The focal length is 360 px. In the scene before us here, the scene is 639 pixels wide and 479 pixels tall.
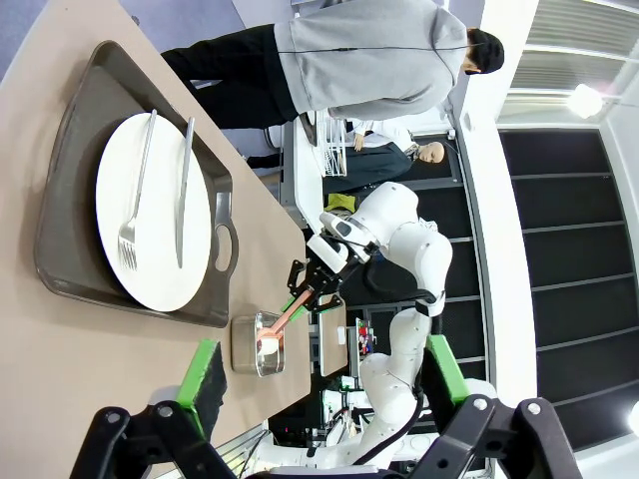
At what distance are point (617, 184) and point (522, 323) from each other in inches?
86.43

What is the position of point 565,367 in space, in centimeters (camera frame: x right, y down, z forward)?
(264.3, 131.5, 309.5)

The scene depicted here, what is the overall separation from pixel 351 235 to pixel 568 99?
4366 millimetres

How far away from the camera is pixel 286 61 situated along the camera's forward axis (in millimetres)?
1024

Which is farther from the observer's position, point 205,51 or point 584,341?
point 584,341

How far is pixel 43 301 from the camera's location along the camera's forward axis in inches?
10.14

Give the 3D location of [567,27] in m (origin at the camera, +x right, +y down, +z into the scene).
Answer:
(2.375, -2.076, 2.412)

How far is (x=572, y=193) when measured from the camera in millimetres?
3530

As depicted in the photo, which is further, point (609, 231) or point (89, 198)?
point (609, 231)

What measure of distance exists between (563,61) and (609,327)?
2.94 m

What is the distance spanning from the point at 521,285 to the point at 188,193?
3.81m

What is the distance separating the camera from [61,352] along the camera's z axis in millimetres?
269

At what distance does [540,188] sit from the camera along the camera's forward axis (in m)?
3.67

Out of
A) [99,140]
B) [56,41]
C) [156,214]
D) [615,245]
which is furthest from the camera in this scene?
[615,245]

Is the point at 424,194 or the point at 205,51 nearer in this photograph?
the point at 205,51

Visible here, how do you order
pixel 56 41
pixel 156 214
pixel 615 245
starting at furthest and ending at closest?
pixel 615 245 > pixel 156 214 > pixel 56 41

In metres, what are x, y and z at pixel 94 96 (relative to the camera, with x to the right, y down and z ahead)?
(-0.251, -0.167, 0.328)

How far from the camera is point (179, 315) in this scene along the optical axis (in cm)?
47.0

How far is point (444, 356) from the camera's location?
12.3cm

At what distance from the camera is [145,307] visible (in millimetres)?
401

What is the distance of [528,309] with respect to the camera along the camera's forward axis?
3.35 m

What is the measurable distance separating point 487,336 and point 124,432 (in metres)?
4.10

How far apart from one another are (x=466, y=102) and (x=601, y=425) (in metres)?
4.01
